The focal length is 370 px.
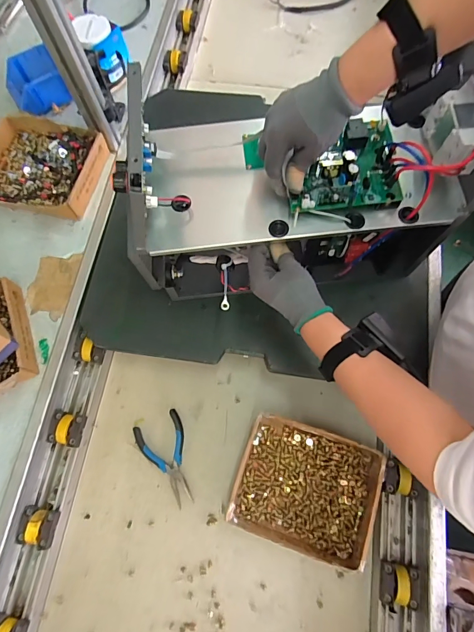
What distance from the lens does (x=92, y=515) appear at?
0.634 metres

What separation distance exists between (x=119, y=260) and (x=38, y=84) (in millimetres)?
454

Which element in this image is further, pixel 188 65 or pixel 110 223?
pixel 188 65

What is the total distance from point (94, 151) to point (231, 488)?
68.4 centimetres

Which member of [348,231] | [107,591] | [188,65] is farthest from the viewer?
[188,65]

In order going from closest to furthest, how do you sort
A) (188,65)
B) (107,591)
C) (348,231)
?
(348,231) → (107,591) → (188,65)

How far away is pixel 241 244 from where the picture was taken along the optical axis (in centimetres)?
48.3

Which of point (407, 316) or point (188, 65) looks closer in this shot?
point (407, 316)

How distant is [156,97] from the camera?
83.0cm

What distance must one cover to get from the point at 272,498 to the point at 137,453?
0.809 feet

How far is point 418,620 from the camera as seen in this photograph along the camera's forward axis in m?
0.535

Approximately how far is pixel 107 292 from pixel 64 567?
46.0 cm

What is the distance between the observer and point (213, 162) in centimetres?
53.0

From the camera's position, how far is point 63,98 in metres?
0.818

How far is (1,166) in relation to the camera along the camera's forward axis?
0.761 meters

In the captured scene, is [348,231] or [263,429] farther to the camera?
[263,429]

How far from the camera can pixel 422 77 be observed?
1.200 feet

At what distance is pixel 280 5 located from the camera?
3.531 ft

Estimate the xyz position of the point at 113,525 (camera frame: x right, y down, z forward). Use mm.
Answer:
(-210, 356, 630)

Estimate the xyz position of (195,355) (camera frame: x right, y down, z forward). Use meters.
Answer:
(-0.071, 0.067, 0.635)

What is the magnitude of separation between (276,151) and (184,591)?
0.663 metres

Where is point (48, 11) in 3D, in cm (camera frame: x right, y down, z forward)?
(-27.5, -44.3, 54.0)

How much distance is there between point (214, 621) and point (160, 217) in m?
0.620
